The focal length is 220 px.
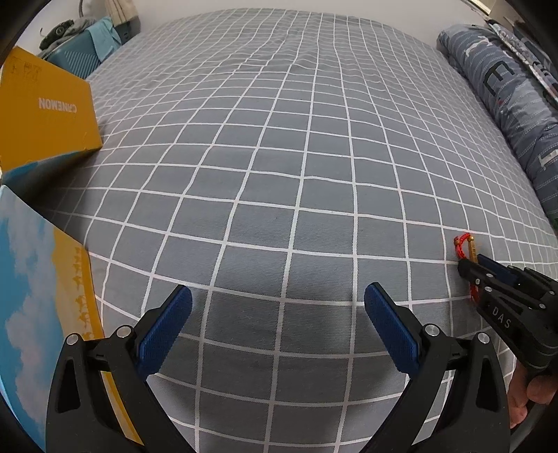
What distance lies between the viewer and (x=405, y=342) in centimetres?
6.4

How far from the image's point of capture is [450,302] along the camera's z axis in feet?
0.44

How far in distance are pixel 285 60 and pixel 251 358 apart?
48.9 centimetres

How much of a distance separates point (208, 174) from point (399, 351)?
0.20 m

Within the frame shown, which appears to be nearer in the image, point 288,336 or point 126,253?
point 288,336

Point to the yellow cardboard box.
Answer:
[45,115]

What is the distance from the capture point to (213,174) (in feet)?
0.63

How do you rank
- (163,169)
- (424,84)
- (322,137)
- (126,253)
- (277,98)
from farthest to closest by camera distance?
(424,84)
(277,98)
(322,137)
(163,169)
(126,253)

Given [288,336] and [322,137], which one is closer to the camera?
[288,336]

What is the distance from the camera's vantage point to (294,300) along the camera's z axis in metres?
0.14

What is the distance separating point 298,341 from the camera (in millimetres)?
125

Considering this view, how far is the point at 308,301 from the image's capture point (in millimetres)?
138

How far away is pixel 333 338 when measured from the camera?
12.6 cm

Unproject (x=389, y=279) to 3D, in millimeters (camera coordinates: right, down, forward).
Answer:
(86, 39, 146)

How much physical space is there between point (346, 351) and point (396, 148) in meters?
0.23

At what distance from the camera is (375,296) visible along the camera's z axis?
10.1 cm

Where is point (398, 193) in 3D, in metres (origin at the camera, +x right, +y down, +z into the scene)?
(0.120, -0.035, 0.187)

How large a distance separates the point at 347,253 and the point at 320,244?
0.02m
